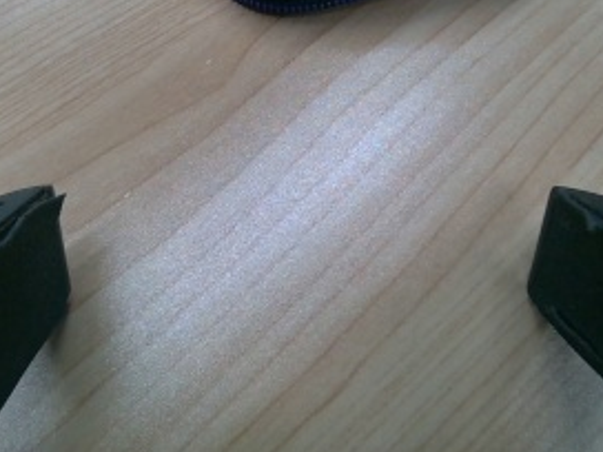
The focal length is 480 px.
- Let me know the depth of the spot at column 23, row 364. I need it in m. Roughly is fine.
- 0.07 meters
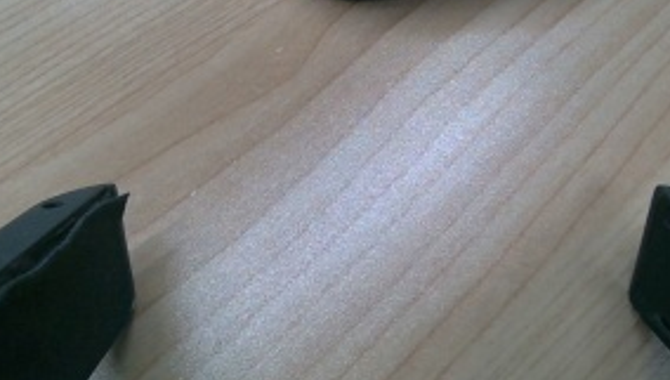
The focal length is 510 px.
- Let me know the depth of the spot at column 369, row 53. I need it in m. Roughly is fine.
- 0.12 meters
